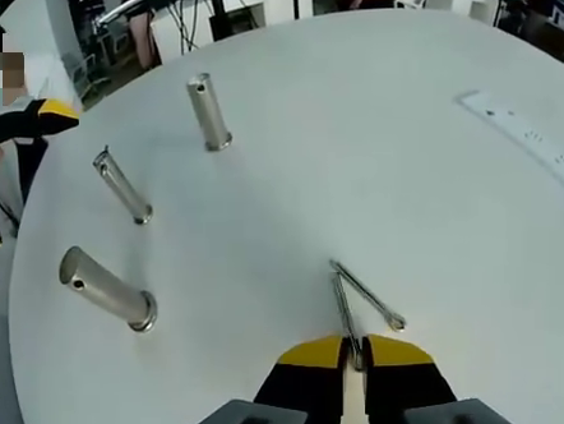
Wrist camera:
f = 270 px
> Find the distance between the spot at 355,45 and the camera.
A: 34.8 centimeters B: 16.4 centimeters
A: 34.8 centimeters
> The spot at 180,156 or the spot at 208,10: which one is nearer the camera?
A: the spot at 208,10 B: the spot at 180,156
B: the spot at 180,156
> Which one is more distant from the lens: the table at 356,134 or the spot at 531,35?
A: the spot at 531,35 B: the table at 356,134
A: the spot at 531,35
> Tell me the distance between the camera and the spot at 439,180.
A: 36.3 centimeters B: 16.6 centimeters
B: 16.6 centimeters
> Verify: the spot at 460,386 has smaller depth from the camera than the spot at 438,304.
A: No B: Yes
B: Yes
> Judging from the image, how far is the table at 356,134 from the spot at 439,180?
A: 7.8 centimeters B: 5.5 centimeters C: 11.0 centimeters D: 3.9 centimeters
A: 7.8 centimeters
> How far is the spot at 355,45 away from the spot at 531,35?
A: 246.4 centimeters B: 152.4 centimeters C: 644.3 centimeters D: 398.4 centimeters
D: 398.4 centimeters
